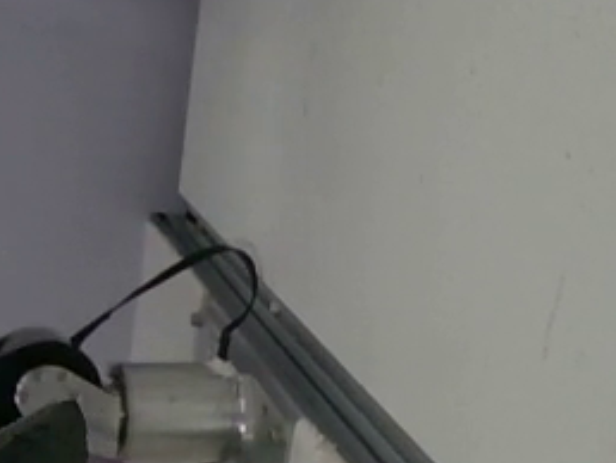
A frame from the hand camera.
**How long would a straight line from point (x=158, y=237) to point (x=311, y=318) be?
(A) 1.4 inches
(B) 6.2 inches
(C) 12.9 inches
(D) 2.9 inches**
C

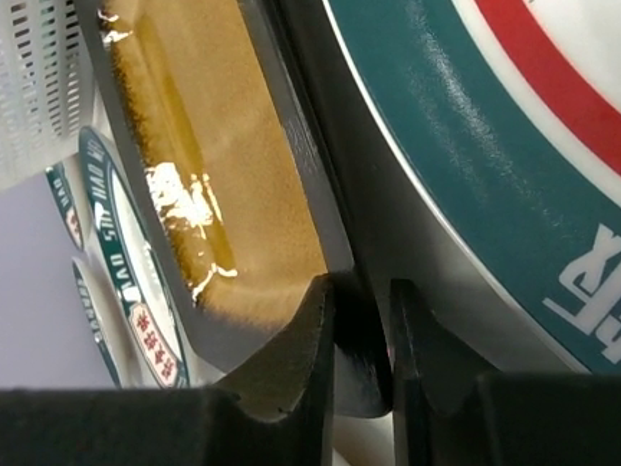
**How long would a straight line from point (x=75, y=222) to point (x=411, y=140) be?
(A) 45.6 inches
(B) 77.3 inches
(C) 26.9 inches**
C

